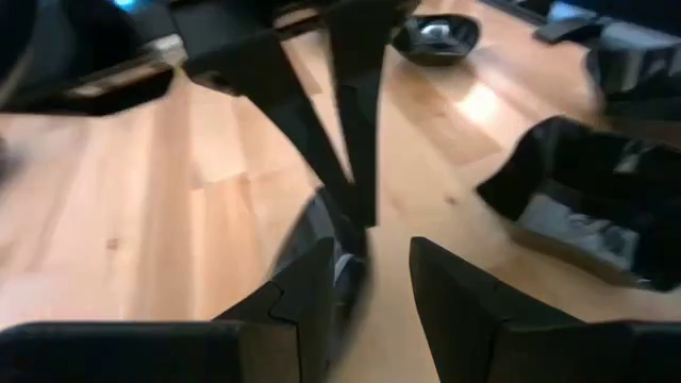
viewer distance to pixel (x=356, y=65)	10.8 cm
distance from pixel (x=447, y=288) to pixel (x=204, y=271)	17.4 cm
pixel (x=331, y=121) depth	30.0 cm
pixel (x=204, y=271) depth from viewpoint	21.2 cm
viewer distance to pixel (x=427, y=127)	27.0 cm
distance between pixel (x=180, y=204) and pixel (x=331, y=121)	13.9 cm
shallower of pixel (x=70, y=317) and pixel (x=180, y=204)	pixel (x=70, y=317)
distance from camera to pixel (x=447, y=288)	7.8 cm
